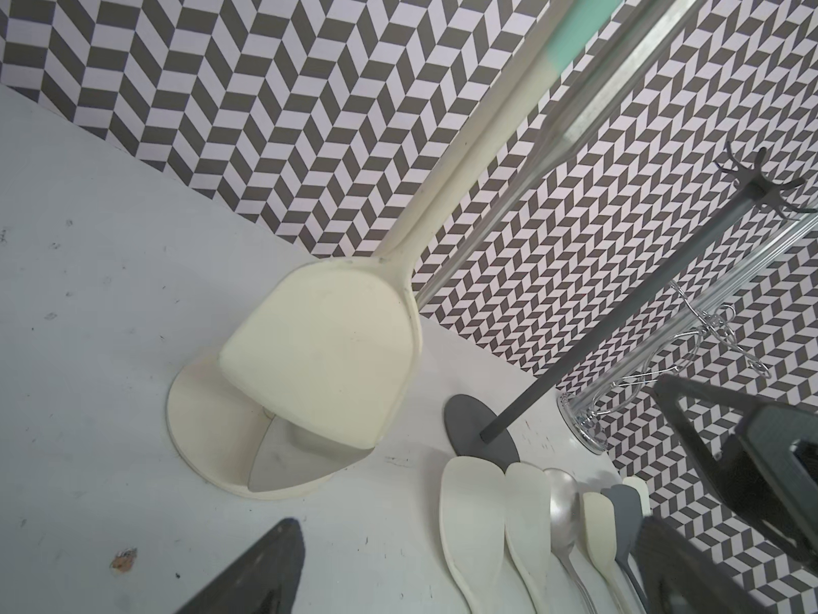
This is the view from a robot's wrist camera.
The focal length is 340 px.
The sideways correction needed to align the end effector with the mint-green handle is 4 cm right.
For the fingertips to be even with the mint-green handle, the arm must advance 11 cm.
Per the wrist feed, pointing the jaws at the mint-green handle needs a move up.
